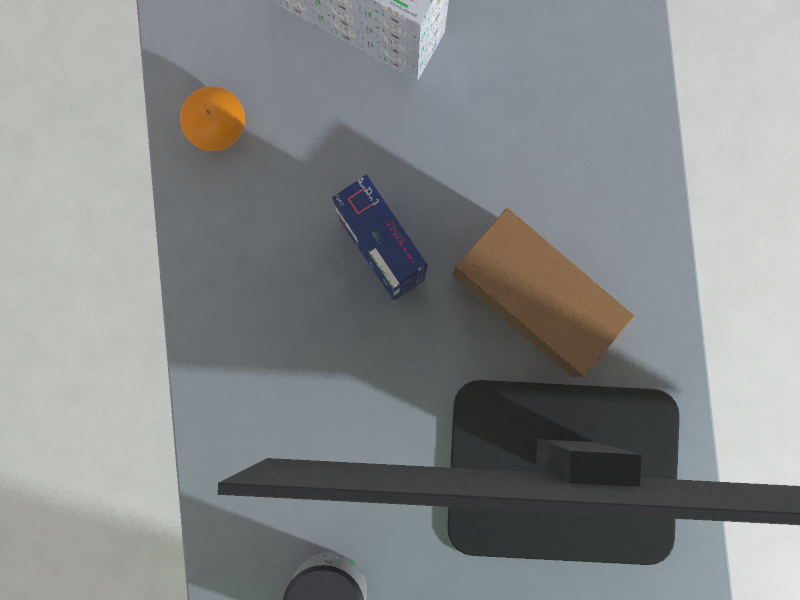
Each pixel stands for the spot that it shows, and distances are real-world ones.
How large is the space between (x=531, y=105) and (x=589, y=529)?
0.420 m

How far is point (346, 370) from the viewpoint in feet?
4.541

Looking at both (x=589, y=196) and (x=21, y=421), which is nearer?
(x=589, y=196)

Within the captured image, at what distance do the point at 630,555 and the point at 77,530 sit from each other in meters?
1.198

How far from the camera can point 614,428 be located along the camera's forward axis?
4.496 ft

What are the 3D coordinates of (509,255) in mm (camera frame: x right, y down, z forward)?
(101, -41, 1303)

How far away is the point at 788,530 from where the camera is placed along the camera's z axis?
229.2cm

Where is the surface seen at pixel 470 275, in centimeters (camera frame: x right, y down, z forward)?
(6.5, -2.3, 130.2)

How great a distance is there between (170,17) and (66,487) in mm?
1110

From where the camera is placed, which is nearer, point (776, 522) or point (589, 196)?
point (776, 522)

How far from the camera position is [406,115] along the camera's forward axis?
1.400 metres

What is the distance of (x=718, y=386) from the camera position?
2307 mm

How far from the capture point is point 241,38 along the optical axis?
1405mm

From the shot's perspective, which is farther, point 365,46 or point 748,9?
point 748,9

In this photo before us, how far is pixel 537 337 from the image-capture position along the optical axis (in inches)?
51.19

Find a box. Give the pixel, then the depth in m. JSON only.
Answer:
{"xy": [542, 294], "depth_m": 1.301}

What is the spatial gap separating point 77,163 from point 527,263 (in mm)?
1231

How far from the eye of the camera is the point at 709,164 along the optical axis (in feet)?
7.647
